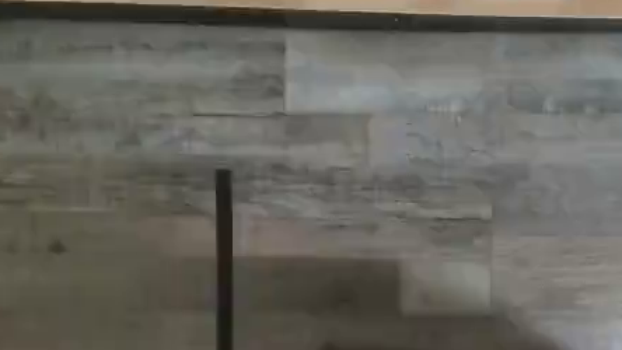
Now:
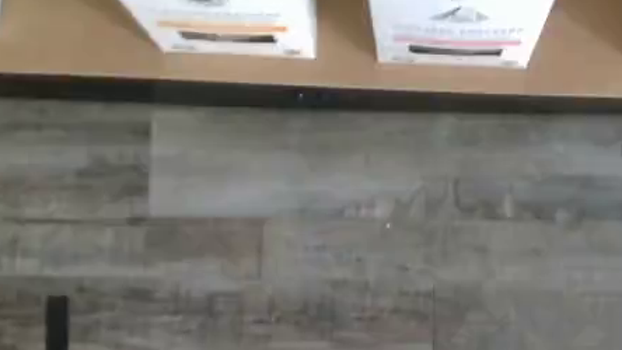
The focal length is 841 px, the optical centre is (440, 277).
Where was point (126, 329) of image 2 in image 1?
[272, 193]
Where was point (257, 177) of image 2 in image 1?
[363, 82]
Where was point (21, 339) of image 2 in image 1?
[198, 200]
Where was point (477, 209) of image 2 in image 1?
[525, 105]
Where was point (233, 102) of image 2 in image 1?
[345, 26]
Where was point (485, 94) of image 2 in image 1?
[532, 17]
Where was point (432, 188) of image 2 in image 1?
[492, 89]
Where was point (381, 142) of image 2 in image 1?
[454, 54]
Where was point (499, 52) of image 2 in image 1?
out of view
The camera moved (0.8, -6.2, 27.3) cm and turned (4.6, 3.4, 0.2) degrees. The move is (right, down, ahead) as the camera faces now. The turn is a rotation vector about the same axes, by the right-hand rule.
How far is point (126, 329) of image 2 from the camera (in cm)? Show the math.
In image 1: (272, 193)
Lens distortion: small
With the camera's turn undone = (272, 193) rotated by (-4.6, -3.4, -0.2) degrees = (220, 261)
Disparity in x = 220 - 126 = 94 px
Pixels from centre = 220 - 440 = -220 px
Depth = (focal length * move right - pixels from centre * move ahead) / disparity = (841 * 0.8 - (-220) * 27.3) / 94 = (672.8 - (-6006)) / 94 = 6678.8 / 94 = 71.1 cm
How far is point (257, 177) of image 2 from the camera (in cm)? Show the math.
In image 1: (363, 82)
Lens distortion: small
With the camera's turn undone = (363, 82) rotated by (-4.6, -3.4, -0.2) degrees = (313, 151)
Disparity in x = 313 - 257 = 56 px
Pixels from centre = 313 - 440 = -127 px
Depth = (focal length * move right - pixels from centre * move ahead) / disparity = (841 * 0.8 - (-127) * 27.3) / 56 = (672.8 - (-3467.1)) / 56 = 4139.9 / 56 = 73.9 cm
